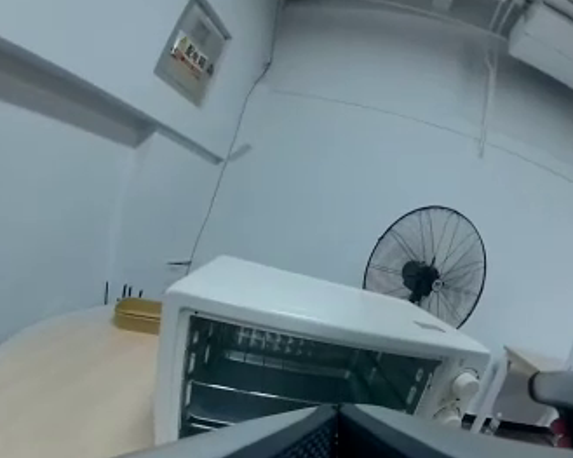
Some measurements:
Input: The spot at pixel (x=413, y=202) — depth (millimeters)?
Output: 1721mm
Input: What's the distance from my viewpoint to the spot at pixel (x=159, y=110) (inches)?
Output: 53.2in
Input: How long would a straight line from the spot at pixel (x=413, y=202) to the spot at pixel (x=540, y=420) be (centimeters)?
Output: 219.1cm
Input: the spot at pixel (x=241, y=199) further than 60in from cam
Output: Yes
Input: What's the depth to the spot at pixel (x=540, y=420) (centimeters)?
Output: 117.2cm
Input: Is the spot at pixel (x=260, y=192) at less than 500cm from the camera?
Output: Yes
